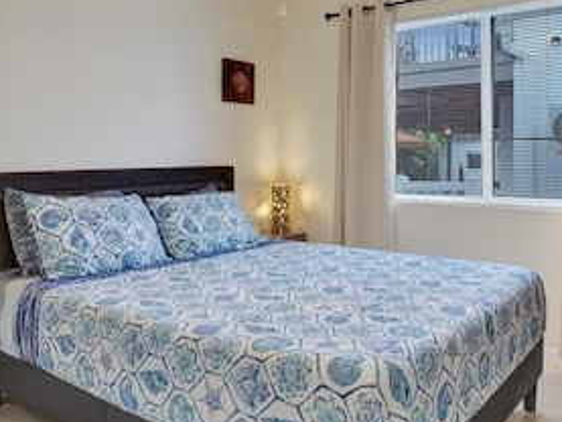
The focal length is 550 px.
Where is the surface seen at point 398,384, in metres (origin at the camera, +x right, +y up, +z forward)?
(0.32, -0.46, 1.49)

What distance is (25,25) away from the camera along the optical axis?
9.96 feet

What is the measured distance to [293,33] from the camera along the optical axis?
436cm

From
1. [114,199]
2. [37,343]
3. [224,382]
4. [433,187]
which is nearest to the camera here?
[224,382]

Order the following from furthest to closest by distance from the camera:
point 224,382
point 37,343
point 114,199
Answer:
point 114,199, point 37,343, point 224,382

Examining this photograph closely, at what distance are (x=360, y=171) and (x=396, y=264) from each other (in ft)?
4.21

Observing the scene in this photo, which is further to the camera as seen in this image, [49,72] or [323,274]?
[49,72]

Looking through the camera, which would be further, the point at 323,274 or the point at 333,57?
the point at 333,57

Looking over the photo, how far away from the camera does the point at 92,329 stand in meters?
2.23

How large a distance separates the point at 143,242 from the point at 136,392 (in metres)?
1.05

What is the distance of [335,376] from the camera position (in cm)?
152

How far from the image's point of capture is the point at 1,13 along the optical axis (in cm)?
295

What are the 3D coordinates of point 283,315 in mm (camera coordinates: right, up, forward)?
(21, -367, 2020)

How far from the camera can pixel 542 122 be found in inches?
127

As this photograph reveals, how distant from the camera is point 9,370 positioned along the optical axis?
278 centimetres

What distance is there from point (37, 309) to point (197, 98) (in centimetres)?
186

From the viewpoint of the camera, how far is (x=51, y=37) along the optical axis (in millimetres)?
3132

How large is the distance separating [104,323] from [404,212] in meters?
2.30

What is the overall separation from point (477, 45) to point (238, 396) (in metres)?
2.81

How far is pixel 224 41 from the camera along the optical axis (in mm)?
4005

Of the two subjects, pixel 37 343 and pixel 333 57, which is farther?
pixel 333 57

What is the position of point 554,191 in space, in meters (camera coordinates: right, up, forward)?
(1.70, 0.12, 3.22)

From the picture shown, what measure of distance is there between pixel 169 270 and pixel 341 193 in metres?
1.64
